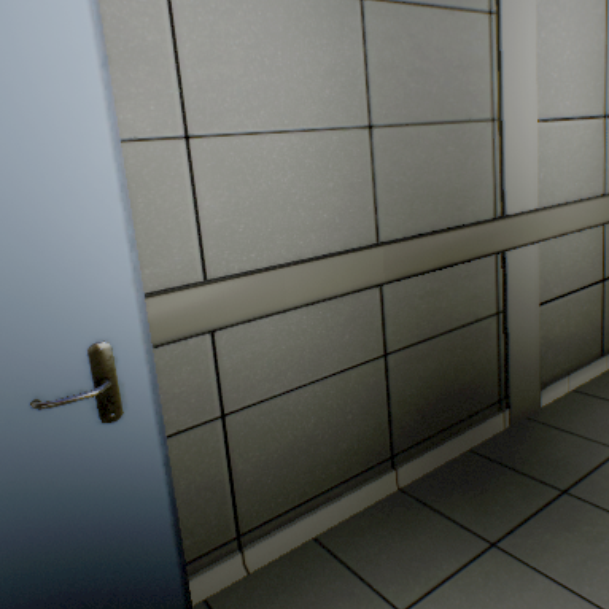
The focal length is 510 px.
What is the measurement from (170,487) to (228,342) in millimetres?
508

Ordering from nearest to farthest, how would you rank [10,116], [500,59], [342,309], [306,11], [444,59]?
[10,116] → [306,11] → [342,309] → [444,59] → [500,59]

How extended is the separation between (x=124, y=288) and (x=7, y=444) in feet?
1.59

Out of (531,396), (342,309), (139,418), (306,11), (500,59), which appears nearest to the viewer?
(139,418)

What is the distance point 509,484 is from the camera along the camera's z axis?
2437mm

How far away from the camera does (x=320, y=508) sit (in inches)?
85.9

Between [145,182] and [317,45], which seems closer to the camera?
[145,182]

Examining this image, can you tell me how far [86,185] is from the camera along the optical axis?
1.23 m

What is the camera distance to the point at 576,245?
3.16 m

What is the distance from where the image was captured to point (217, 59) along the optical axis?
1.62 meters

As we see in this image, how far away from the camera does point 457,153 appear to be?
2.40 meters

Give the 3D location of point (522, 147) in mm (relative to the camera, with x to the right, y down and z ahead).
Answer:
(1093, -807, 2657)

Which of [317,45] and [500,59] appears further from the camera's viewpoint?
[500,59]

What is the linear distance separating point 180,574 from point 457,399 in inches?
63.4

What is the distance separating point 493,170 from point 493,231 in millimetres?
303

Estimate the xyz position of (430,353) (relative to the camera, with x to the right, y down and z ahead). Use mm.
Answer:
(579, 224, 2483)

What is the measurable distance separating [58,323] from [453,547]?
5.55 ft

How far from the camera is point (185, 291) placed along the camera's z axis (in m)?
1.63

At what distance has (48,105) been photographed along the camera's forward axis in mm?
1154

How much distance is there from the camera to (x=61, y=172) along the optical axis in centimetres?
120

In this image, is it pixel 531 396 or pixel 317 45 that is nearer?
pixel 317 45

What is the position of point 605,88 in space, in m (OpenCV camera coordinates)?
(1.76, -1.29, 3.12)

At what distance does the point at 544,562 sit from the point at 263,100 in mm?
1937
